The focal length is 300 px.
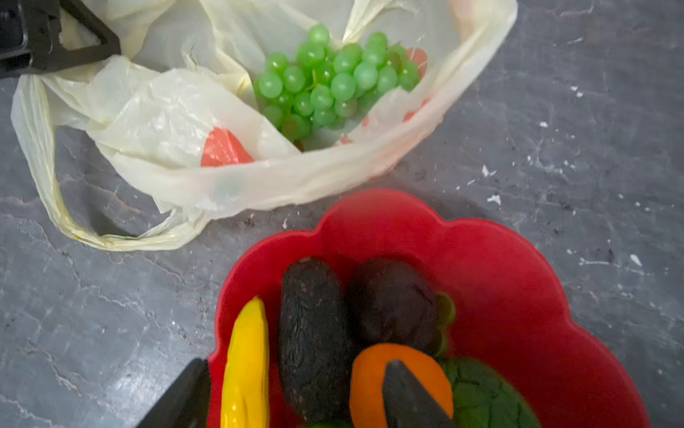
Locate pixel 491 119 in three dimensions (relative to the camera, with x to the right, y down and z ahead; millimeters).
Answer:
(136, -83, 301)

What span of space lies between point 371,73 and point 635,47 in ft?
1.004

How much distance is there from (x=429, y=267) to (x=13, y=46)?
0.936ft

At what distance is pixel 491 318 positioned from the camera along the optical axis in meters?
0.231

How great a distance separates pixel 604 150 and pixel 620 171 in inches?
0.82

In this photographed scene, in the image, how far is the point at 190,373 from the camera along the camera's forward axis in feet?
0.264

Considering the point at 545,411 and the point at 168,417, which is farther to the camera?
the point at 545,411

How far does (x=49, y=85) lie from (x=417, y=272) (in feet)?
0.886

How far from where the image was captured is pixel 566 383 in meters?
0.211

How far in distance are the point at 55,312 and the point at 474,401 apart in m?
0.293

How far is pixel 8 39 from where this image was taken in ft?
0.443

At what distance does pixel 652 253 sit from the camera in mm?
283

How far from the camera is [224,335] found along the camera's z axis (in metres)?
0.172

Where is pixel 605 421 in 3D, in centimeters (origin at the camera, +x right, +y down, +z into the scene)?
(14.6, 10.9, 20.0)

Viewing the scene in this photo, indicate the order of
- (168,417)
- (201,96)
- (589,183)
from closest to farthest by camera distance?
(168,417), (201,96), (589,183)

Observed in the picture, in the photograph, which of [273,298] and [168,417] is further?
[273,298]

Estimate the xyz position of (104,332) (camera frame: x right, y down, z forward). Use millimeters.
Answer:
(-179, 84, 206)

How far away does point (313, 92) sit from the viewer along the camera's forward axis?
0.237 m

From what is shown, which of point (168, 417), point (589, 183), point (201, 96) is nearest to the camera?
point (168, 417)

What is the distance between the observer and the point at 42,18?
0.462 ft

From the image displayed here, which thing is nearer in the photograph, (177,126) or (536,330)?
(177,126)

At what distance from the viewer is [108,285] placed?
0.215 meters

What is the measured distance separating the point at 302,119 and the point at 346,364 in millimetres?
172
